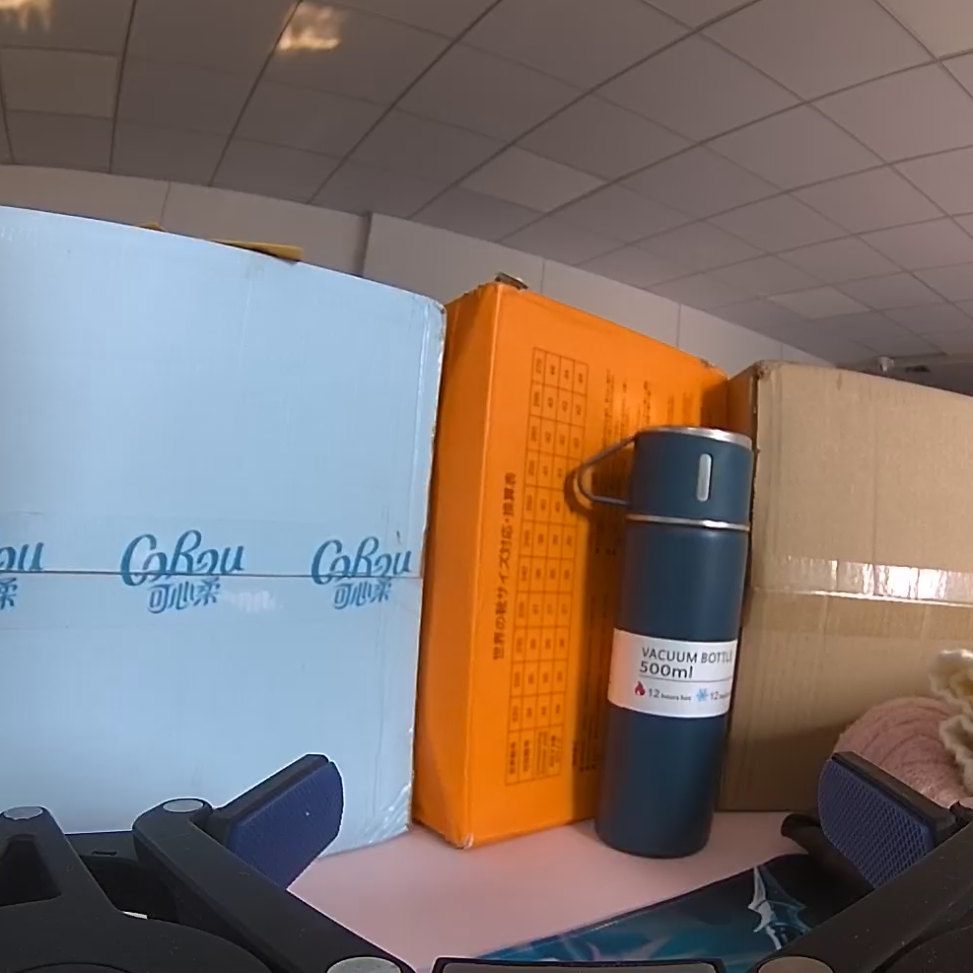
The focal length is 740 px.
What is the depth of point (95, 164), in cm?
260.6
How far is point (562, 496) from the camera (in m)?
0.369
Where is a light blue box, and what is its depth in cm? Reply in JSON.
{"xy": [111, 483], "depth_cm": 23.0}
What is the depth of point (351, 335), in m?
0.299
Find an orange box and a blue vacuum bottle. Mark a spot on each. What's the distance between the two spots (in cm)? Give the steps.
Orange box: at (543, 384), depth ≈ 35.5 cm
Blue vacuum bottle: at (686, 514), depth ≈ 34.2 cm
Offset across the image ≈ 9.4 cm
Depth offset = 35.5 - 34.2 = 1.3 cm
Straight-line distance = sqrt(offset across the image^2 + depth offset^2) = sqrt(9.4^2 + 1.3^2) = 9.5 cm
